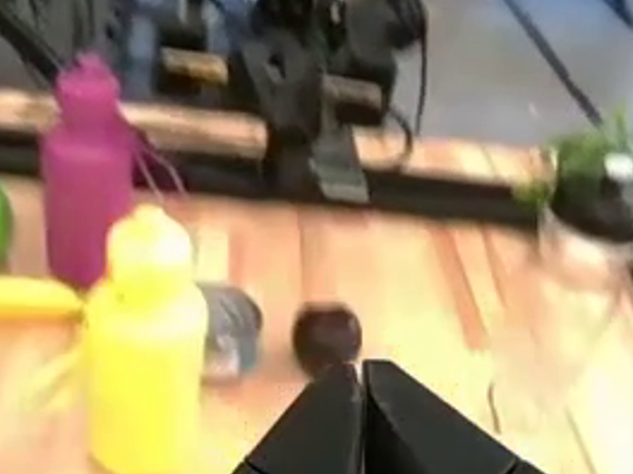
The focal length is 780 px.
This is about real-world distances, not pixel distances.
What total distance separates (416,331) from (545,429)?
0.460 feet

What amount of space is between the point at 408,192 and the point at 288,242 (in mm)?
164

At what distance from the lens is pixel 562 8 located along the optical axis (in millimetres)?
4618

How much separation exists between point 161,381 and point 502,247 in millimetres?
476

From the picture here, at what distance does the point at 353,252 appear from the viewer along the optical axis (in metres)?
0.783

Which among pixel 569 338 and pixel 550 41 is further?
pixel 550 41

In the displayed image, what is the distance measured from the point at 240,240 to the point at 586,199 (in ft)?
1.168

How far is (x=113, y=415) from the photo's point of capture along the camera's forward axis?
483 millimetres

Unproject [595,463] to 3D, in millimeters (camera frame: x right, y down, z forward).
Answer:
(217, 177, 602)

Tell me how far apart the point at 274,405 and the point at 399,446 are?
0.528 meters

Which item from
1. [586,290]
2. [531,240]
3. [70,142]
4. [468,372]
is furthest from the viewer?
[531,240]

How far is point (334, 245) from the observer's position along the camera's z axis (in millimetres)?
789

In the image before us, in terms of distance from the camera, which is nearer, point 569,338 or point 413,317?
point 569,338

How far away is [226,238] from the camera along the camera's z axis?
30.18 inches

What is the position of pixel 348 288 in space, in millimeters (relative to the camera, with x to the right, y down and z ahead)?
(30, 49, 733)

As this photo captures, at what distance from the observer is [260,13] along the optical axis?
0.618m

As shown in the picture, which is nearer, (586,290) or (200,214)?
(586,290)

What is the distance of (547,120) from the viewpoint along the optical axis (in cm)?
328.5

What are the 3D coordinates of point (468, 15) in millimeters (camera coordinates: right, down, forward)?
(817, -1189, 4270)

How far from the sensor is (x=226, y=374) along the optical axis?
0.604 m

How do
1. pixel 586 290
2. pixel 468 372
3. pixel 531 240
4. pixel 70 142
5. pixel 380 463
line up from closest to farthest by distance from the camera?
pixel 380 463, pixel 586 290, pixel 70 142, pixel 468 372, pixel 531 240

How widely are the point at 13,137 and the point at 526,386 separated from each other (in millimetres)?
575

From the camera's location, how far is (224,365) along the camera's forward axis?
59.9cm
